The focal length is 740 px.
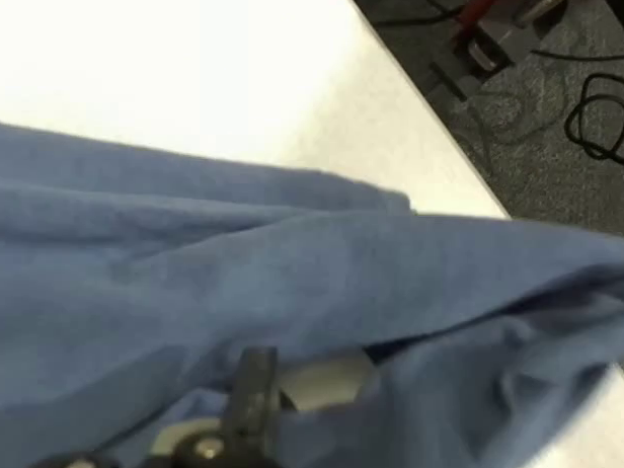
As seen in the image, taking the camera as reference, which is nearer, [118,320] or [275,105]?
[118,320]

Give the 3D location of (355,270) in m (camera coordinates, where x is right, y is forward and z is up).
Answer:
(0.013, 0.217, -0.011)

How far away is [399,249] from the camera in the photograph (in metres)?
0.217

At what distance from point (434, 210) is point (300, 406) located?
96 mm

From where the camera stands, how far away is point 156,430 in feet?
0.698

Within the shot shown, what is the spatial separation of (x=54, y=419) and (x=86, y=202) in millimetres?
63

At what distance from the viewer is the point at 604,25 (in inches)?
46.43

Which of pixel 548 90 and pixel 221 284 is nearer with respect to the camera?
pixel 221 284

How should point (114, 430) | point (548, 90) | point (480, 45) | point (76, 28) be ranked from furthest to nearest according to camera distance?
point (548, 90), point (480, 45), point (76, 28), point (114, 430)

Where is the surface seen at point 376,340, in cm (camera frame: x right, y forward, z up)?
(1.9, 22.0, -3.2)

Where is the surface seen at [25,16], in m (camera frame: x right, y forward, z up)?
(-0.096, 0.256, 0.073)

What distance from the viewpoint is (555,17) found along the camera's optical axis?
28.1 centimetres

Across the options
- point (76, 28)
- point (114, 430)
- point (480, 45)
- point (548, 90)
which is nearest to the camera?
point (114, 430)

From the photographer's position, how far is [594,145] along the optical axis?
1.161 meters

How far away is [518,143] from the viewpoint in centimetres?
113.1

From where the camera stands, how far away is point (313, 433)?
0.221 meters

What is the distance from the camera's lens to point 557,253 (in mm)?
216

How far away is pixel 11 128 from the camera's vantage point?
0.781ft

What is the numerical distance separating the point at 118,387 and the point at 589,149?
3.541ft

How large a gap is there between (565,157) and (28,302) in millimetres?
1057

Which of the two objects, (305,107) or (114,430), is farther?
(305,107)

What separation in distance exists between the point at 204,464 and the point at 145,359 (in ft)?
0.354

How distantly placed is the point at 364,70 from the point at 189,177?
0.083 metres
